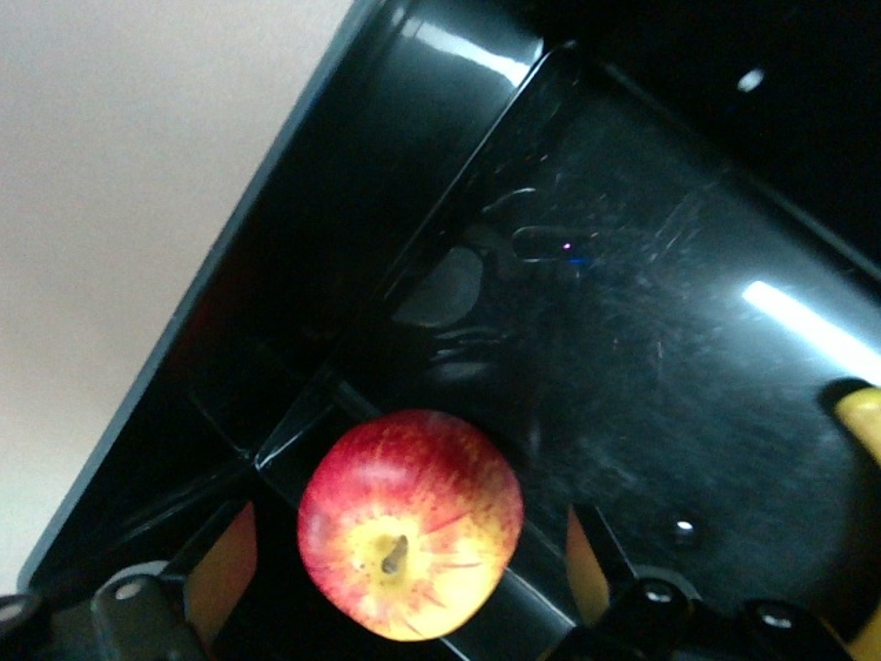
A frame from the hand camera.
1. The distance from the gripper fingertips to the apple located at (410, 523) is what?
1.4 cm
